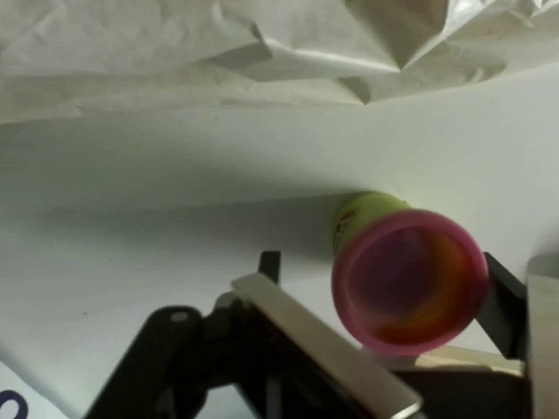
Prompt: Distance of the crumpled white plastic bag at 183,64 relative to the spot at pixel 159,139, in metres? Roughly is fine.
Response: 0.07 m

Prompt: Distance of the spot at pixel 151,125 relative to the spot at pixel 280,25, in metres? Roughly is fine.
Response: 0.08 m

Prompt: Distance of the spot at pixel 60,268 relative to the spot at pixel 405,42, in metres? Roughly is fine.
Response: 0.17 m

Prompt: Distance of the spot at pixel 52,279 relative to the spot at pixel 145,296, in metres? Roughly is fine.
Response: 0.04 m

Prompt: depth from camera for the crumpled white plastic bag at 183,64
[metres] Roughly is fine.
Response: 0.11 m

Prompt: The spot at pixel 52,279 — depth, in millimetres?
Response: 191 mm

